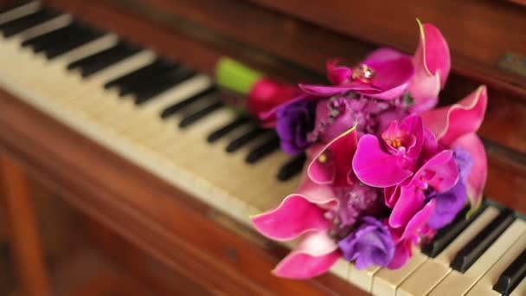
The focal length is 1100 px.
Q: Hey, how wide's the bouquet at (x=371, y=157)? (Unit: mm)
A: Approx. 226 mm.
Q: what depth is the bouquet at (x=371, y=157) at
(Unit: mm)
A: Approx. 851 mm.
